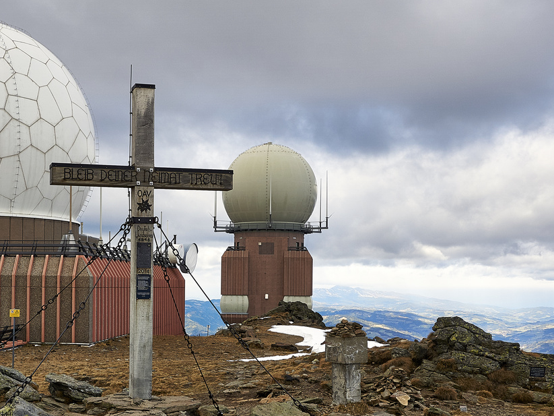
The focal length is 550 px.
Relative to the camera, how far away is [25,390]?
359 inches

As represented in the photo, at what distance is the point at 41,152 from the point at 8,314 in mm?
8384

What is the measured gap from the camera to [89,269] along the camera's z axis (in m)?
20.4

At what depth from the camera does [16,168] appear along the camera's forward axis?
23289mm

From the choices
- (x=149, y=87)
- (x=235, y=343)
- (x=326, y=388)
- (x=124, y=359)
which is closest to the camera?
(x=149, y=87)

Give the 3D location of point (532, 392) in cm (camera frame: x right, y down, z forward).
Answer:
(598, 446, 1385)

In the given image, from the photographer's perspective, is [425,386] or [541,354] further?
[541,354]

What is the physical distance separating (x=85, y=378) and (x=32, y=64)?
710 inches

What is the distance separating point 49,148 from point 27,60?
4587mm

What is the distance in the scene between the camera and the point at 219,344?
2299cm

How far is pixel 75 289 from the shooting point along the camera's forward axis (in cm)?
1996

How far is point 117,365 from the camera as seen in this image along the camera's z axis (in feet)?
51.6

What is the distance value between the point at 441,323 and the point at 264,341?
9741 millimetres

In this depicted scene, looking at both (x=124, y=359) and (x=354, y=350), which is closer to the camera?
(x=354, y=350)

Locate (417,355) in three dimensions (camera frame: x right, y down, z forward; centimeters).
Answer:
(378, 411, 1556)

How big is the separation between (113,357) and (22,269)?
18.5ft

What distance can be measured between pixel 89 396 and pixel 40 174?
1685 cm

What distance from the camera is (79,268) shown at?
2041 cm

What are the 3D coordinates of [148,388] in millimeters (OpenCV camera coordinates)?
(-2732, 3845, 11033)

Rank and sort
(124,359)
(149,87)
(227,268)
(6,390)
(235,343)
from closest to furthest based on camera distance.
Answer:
(6,390)
(149,87)
(124,359)
(235,343)
(227,268)

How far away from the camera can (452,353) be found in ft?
50.4

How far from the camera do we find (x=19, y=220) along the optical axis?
76.9ft

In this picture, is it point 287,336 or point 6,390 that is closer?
point 6,390
